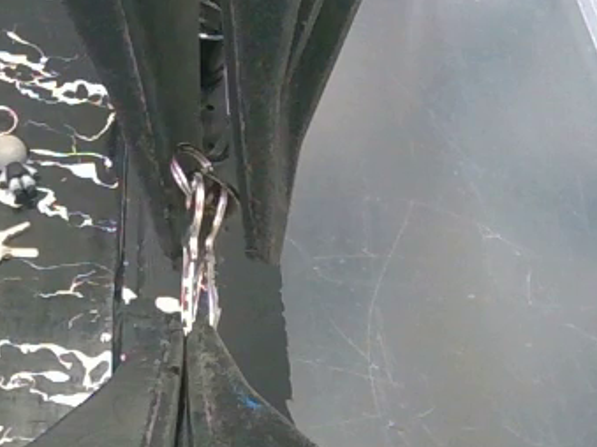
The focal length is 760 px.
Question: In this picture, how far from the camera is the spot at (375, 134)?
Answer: About 68.6 centimetres.

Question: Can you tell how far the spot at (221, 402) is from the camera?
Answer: About 10.0 centimetres.

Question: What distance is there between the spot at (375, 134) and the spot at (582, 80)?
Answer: About 28.4 centimetres.

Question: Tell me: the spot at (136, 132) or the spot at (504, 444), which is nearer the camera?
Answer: The spot at (136, 132).

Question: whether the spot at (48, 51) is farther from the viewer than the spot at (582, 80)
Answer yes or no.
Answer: No.

